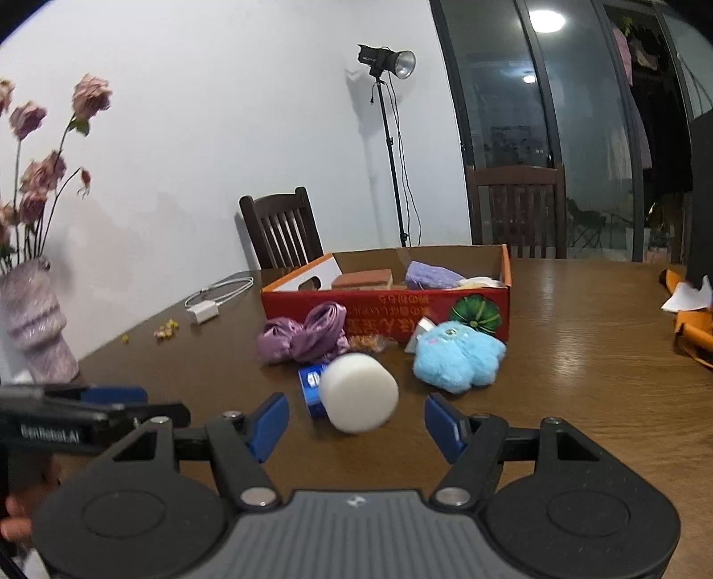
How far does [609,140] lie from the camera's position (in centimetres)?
136.9

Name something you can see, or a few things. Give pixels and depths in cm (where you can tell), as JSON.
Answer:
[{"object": "white foam cylinder", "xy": [359, 392], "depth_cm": 25.3}, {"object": "fluffy light-blue plush toy", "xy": [459, 356], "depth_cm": 29.3}, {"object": "blue packet", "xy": [312, 388]}, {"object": "red cardboard box", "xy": [388, 307], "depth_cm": 38.2}, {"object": "brown block", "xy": [363, 279], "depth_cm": 56.1}]

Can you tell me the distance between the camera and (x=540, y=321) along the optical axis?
0.386 metres

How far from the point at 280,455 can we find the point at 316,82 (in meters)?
1.745

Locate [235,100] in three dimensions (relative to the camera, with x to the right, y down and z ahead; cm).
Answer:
(-42.9, -77.0, 91.1)

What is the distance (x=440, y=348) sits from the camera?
30.5 cm

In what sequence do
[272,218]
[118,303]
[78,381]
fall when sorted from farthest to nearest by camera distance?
[272,218], [118,303], [78,381]

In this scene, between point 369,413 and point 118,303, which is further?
point 118,303

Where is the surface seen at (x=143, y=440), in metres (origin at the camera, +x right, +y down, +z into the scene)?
(-0.059, 0.033, 0.073)

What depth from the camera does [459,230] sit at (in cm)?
193.0

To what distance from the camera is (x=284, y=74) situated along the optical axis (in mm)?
1127

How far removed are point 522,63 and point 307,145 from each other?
147.8cm

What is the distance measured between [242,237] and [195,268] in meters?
0.232

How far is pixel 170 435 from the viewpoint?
7.5 centimetres

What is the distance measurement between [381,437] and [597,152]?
2204 mm

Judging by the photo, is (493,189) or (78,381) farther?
(493,189)

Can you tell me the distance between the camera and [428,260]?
22.39 inches

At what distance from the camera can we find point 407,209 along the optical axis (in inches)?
76.94
